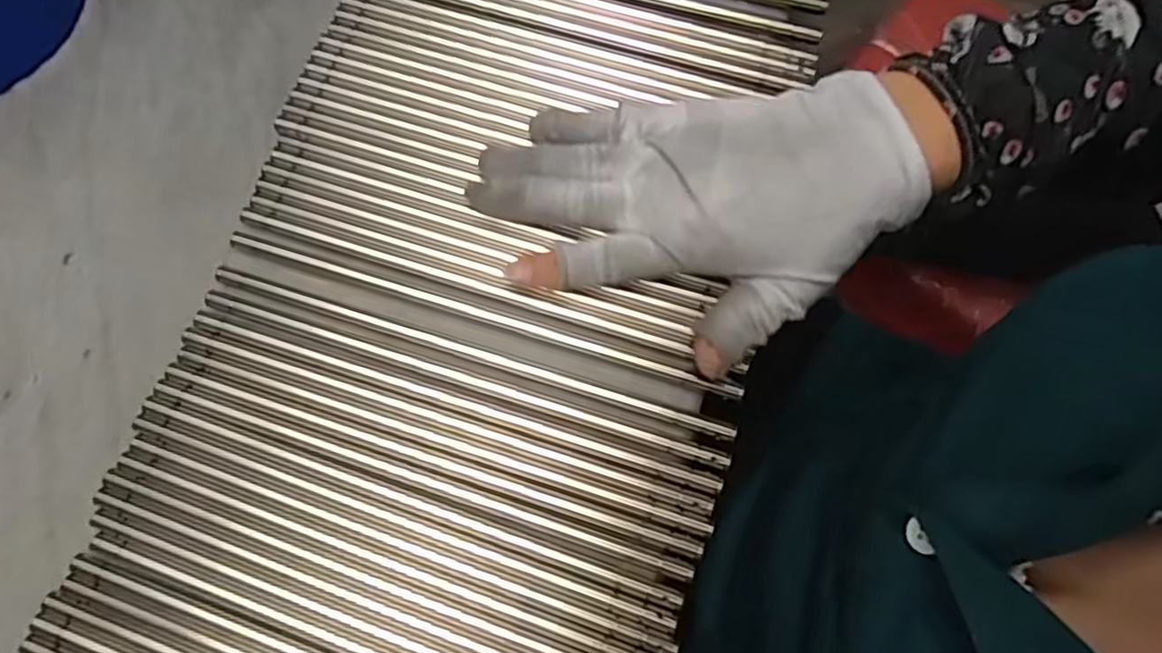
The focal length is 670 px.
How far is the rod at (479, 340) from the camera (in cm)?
28.5
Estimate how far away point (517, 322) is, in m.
0.286
